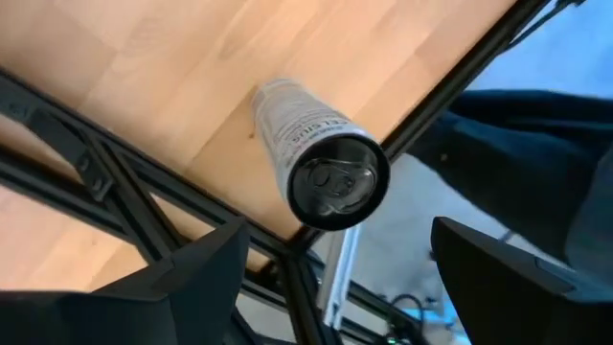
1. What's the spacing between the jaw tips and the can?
5.1 centimetres
